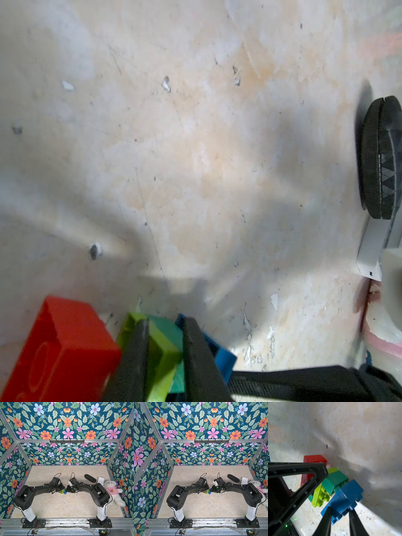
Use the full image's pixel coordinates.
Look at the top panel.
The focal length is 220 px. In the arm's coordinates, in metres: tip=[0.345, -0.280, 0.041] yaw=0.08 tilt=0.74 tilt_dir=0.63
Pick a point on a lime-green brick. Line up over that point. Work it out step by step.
Lime-green brick: at (161, 361)
Going straight down, the gripper lands at: (140, 303)
Gap right in the image ≈ -0.018 m (measured parallel to the ground, though from here the point appears right of the landing spot)
Gap up in the image ≈ 0.006 m (measured parallel to the ground, though from here the point appears below the landing spot)
Image right, in the arm's axes = (cos(yaw), sin(yaw)) = (cos(0.08), sin(0.08)) = (0.997, 0.080)
Image up, in the arm's axes = (-sin(yaw), cos(yaw)) = (-0.080, 0.997)
Move = gap right × image right + gap up × image up = -0.018 × (0.997, 0.080) + 0.006 × (-0.080, 0.997) = (-0.018, 0.005) m
New position = tip + move = (0.345, -0.280) + (-0.018, 0.005) = (0.327, -0.275) m
Distance to move = √((-0.018)² + 0.005²) = 0.019 m
Lined up before moving (within 0.02 m)? 0.019 < 0.02, so yes
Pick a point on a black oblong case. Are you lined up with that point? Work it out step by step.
Black oblong case: at (381, 160)
Going straight down, the gripper lands at: (140, 303)
Gap right in the image ≈ 0.309 m
Gap up in the image ≈ 0.076 m
Image right, in the arm's axes = (cos(yaw), sin(yaw)) = (cos(0.08), sin(0.08)) = (0.997, 0.080)
Image up, in the arm's axes = (-sin(yaw), cos(yaw)) = (-0.080, 0.997)
Move = gap right × image right + gap up × image up = 0.309 × (0.997, 0.080) + 0.076 × (-0.080, 0.997) = (0.302, 0.100) m
New position = tip + move = (0.345, -0.280) + (0.302, 0.100) = (0.647, -0.180) m
Distance to move = √(0.302² + 0.100²) = 0.318 m
Lined up (within 0.02 m)? 0.318 ≥ 0.02, so no
